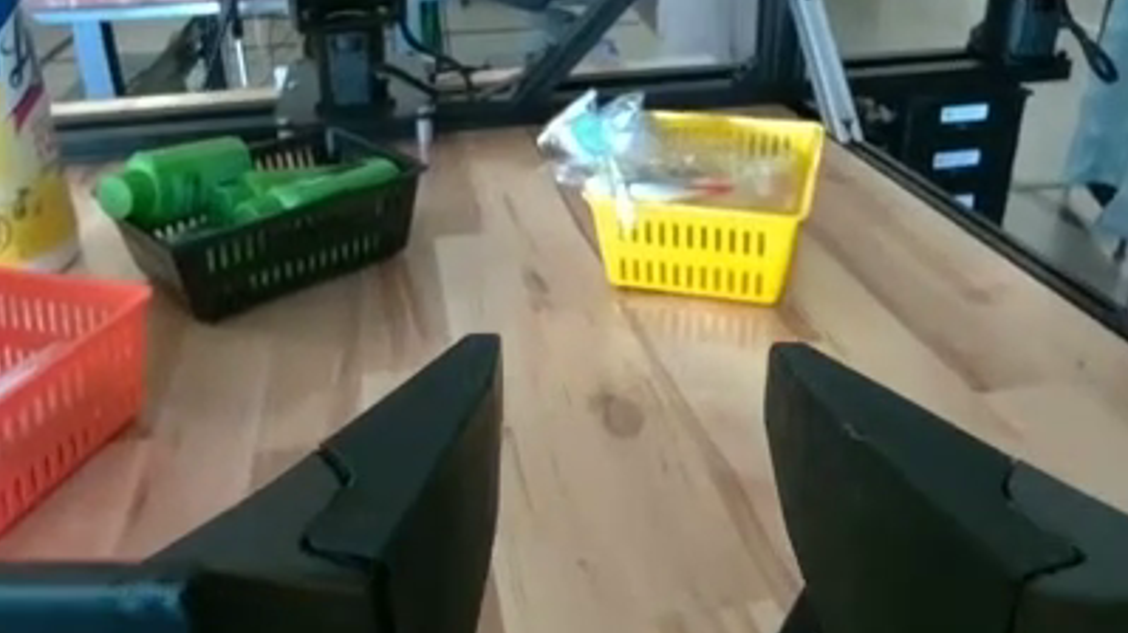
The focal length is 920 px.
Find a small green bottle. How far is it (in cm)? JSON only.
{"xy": [162, 187], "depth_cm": 47.1}
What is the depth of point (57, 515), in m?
0.34
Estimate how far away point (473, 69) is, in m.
0.82
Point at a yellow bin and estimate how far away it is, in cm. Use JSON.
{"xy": [696, 252], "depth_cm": 46.5}
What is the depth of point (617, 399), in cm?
40.4
